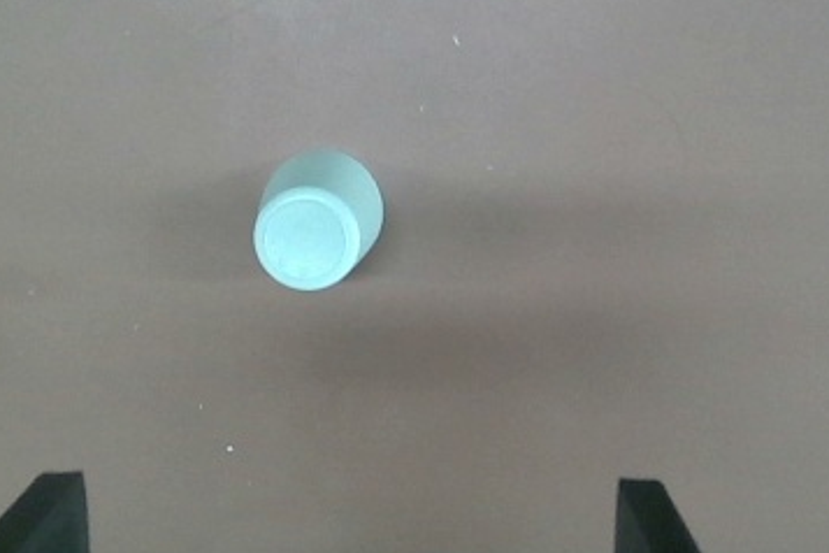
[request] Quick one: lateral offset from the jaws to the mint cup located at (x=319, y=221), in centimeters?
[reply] The side offset from the fingertips to the mint cup located at (x=319, y=221) works out to 3.9 centimeters to the left.
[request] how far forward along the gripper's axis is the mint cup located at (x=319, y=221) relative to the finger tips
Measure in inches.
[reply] Along the tool axis, the mint cup located at (x=319, y=221) sits beyond the tool tip by 12.0 inches.
